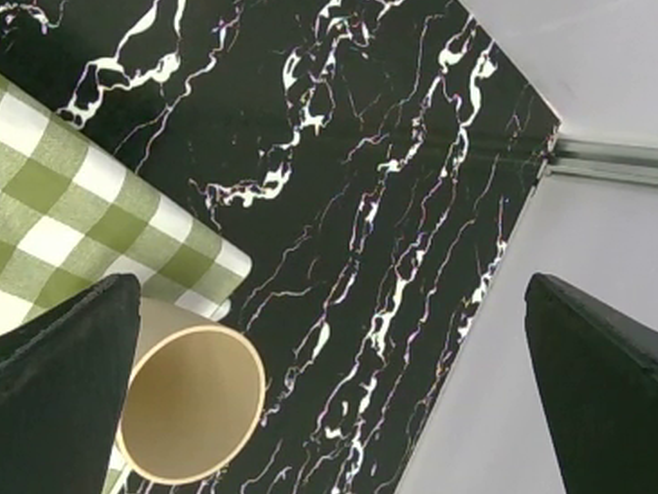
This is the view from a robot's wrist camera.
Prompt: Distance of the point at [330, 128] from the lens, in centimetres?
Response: The depth is 49.4 cm.

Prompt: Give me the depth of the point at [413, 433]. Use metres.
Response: Looks like 0.611 m.

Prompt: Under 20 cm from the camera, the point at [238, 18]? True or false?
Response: False.

